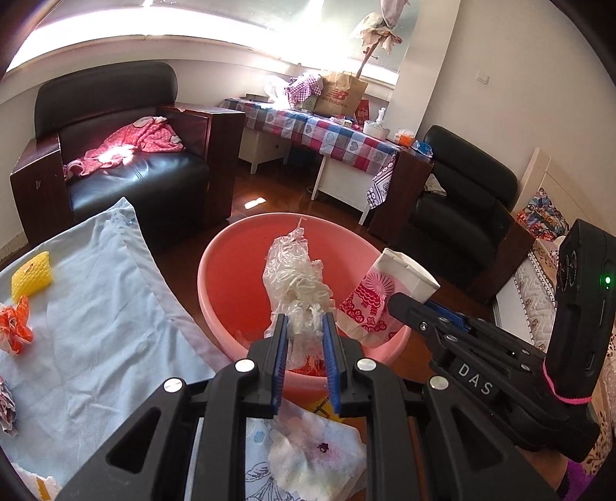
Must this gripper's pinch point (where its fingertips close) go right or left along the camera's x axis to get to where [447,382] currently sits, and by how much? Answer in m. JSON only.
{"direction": "right", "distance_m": 0.049}

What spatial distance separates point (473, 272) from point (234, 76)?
6.811 feet

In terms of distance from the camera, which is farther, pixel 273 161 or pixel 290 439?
pixel 273 161

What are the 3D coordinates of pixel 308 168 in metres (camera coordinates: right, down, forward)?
(0.019, -0.827, 1.982)

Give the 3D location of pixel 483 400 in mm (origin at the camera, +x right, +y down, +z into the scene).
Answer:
(73, 57, 64)

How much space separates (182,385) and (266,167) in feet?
6.41

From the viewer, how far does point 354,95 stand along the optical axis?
4.466 feet

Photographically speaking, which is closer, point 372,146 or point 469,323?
point 469,323

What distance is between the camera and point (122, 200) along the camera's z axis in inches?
11.62

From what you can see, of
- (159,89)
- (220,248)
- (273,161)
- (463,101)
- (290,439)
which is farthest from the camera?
(273,161)

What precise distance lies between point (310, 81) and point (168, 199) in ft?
4.24

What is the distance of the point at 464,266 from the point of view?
1.14 metres

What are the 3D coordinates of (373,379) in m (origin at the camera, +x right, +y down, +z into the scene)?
(0.023, 0.039, 0.071)

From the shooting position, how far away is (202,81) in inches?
44.16

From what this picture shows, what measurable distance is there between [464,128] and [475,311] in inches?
52.71

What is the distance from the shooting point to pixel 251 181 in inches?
60.83

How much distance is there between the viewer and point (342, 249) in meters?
0.33

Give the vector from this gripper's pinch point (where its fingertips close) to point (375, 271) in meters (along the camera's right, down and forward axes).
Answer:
(0.052, -0.028, 0.040)

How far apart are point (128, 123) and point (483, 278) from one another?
2045mm

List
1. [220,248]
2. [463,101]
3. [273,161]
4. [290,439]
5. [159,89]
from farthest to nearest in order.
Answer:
1. [273,161]
2. [463,101]
3. [159,89]
4. [220,248]
5. [290,439]

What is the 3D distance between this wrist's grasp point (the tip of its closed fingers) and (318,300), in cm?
1.7

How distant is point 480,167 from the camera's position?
4.005 feet

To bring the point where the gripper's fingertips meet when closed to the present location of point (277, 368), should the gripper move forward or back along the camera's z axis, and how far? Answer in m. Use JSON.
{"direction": "back", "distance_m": 0.051}

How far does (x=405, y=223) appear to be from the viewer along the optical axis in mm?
1210

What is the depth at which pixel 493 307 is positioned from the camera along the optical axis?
1.13 metres

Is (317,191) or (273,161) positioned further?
(273,161)
